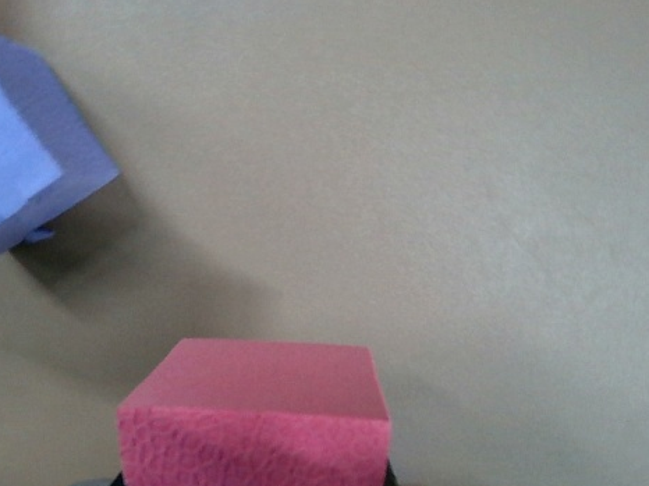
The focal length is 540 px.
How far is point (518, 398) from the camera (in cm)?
25.9
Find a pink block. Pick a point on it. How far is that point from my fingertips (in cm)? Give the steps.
Where the fingertips would meet: at (265, 471), depth ≈ 16.4 cm
Pink block: at (254, 442), depth ≈ 11.3 cm
Forward = object depth - fingertip depth = 11.3 - 16.4 = -5.1 cm
Right of the fingertips ≈ 0.1 cm
Down from the fingertips ≈ -2.6 cm
Total distance = sqrt(forward^2 + right^2 + down^2) = sqrt((-5.1)^2 + 0.1^2 + (-2.6)^2) = 5.7 cm
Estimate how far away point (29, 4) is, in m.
0.22
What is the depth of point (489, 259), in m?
0.25
